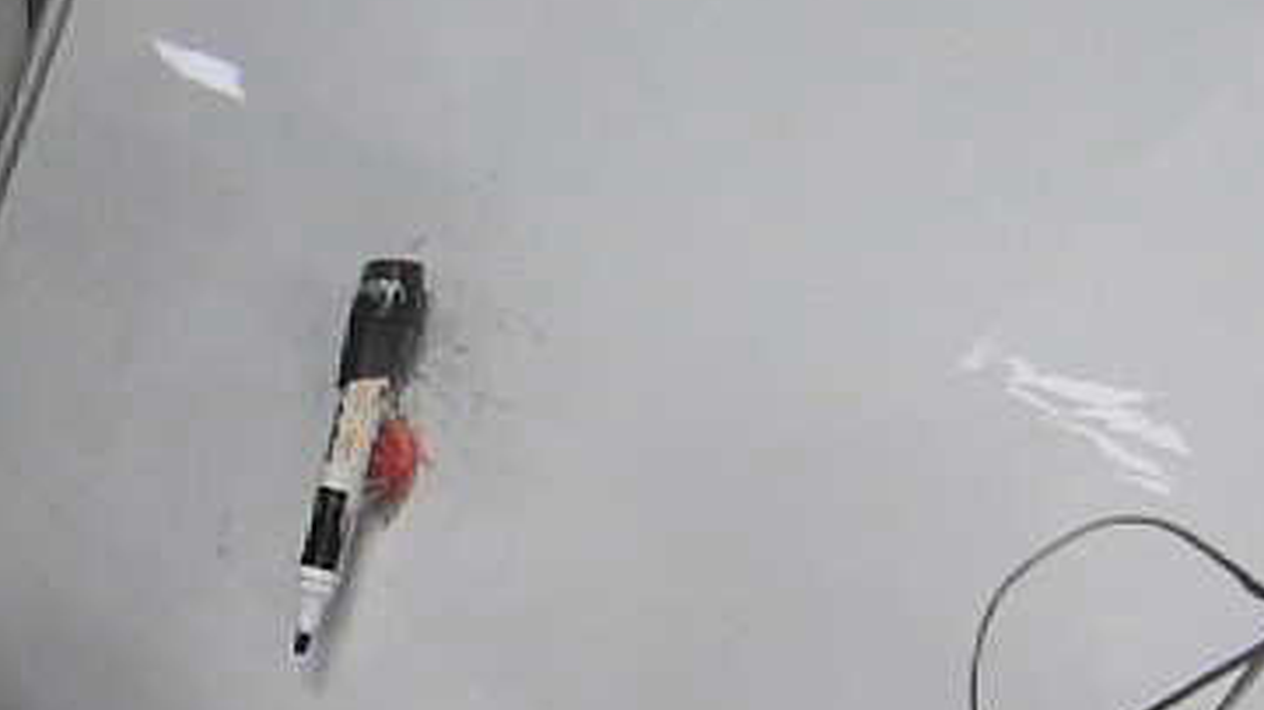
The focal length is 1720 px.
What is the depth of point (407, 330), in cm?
59.9
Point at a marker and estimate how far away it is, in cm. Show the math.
Pixel: (386, 309)
Endpoints: (301, 653), (399, 260)
Span in pixels = √((399 - 301)² + (653 - 260)²) = 405 px
True span ≈ 14.2 cm
Distance from the camera = focal length × true span / span in pixels = 1720 × 14.2 / 405 = 60.3 cm
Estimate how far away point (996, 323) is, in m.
0.464
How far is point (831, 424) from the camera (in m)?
0.495
